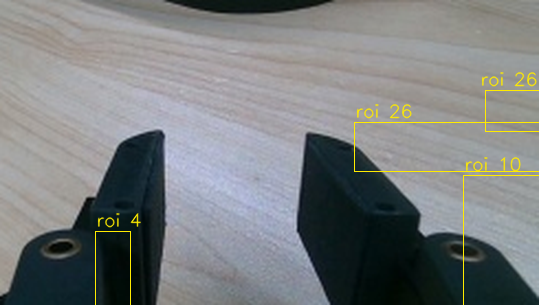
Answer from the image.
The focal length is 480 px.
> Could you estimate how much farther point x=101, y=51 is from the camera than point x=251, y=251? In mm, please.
47
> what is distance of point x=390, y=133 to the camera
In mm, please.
164
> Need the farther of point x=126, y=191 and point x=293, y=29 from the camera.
point x=293, y=29
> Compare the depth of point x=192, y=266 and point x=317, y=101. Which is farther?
point x=317, y=101
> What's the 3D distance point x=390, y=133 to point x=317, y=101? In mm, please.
26
